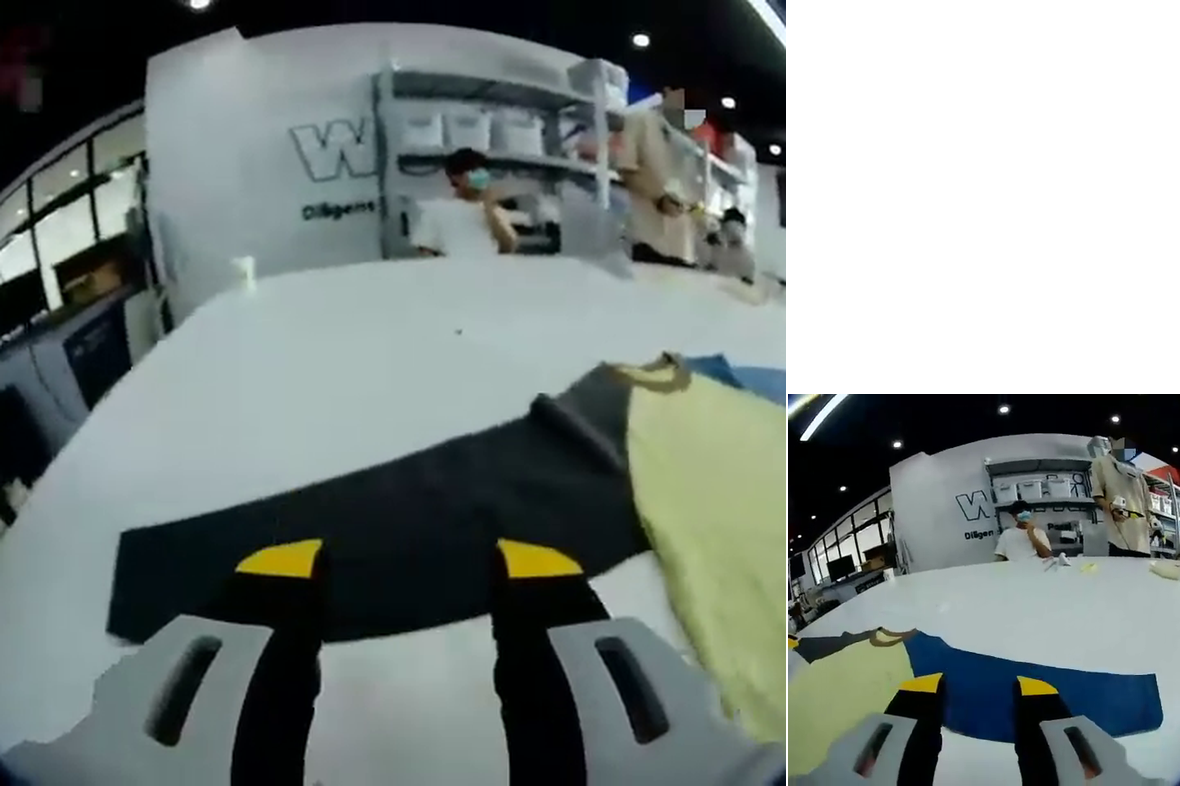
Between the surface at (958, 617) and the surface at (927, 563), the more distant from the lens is the surface at (927, 563).
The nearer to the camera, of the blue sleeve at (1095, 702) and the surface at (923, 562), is the blue sleeve at (1095, 702).
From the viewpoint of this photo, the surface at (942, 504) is 248cm away.
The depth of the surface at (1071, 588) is 46cm.
